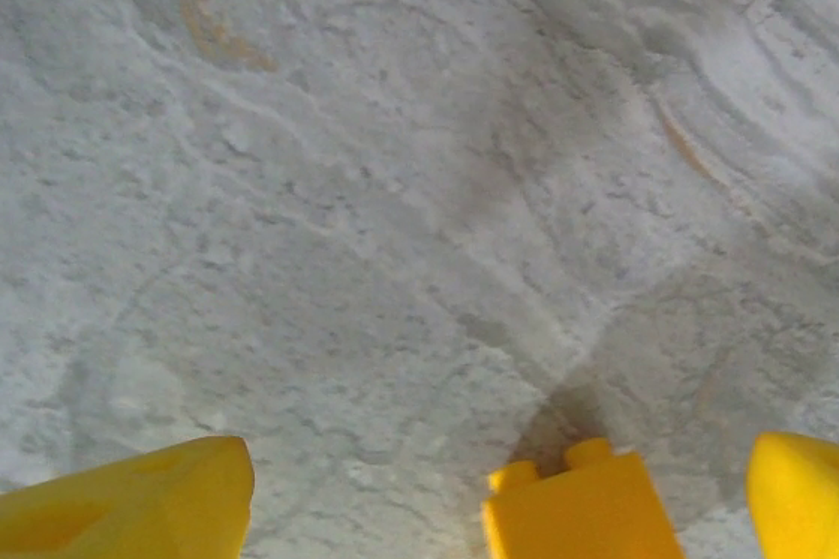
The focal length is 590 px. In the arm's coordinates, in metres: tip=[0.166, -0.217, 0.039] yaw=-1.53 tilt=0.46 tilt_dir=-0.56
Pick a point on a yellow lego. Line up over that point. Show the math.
Yellow lego: pixel (585, 534)
Spot straight below the gripper: (460, 414)
Error right in the picture ≈ 0.018 m
Error up in the picture ≈ -0.018 m
Picture right, in the arm's axes = (cos(yaw), sin(yaw)) = (cos(-1.53), sin(-1.53)) = (0.041, -0.999)
Picture up, in the arm's axes = (-sin(yaw), cos(yaw)) = (0.999, 0.041)
Move = error right × picture right + error up × picture up = 0.018 × (0.041, -0.999) + (-0.018) × (0.999, 0.041) = (-0.017, -0.019) m
New position = tip + move = (0.166, -0.217) + (-0.017, -0.019) = (0.149, -0.236) m
Distance to move = √((-0.017)² + (-0.019)²) = 0.025 m
Lined up already (within 0.02 m)? 0.025 ≥ 0.02, so no
